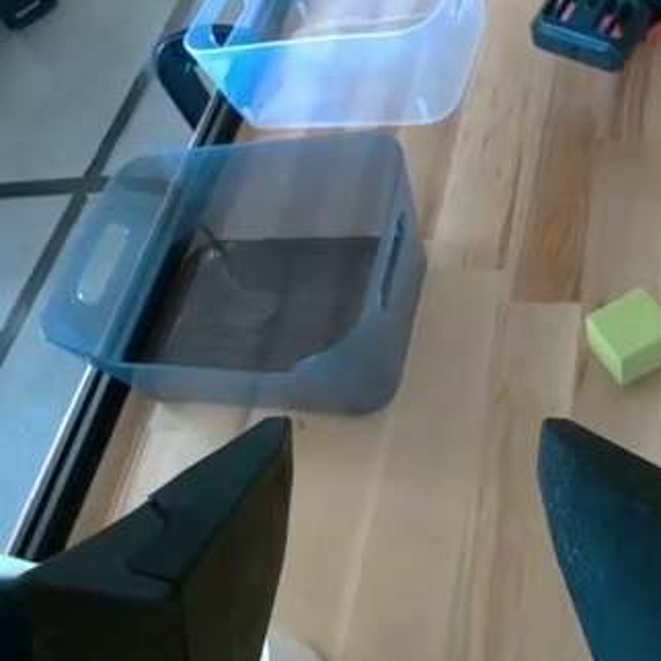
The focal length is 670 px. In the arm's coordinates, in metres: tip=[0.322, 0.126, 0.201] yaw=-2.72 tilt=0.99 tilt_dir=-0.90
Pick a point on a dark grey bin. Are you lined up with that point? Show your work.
Dark grey bin: pixel (259, 269)
Going straight down, the gripper lands at: (571, 651)
Error right in the image ≈ -0.164 m
Error up in the image ≈ 0.243 m
Image right, in the arm's axes = (cos(yaw), sin(yaw)) = (cos(-2.72), sin(-2.72)) = (-0.912, -0.409)
Image up, in the arm's axes = (-sin(yaw), cos(yaw)) = (0.409, -0.912)
Move = error right × image right + error up × image up = -0.164 × (-0.912, -0.409) + 0.243 × (0.409, -0.912) = (0.249, -0.155) m
Goal = tip + move = (0.322, 0.126) + (0.249, -0.155) = (0.571, -0.029) m
Length of the move = √(0.249² + (-0.155)²) = 0.293 m
Lined up (within 0.02 m)? 0.293 ≥ 0.02, so no
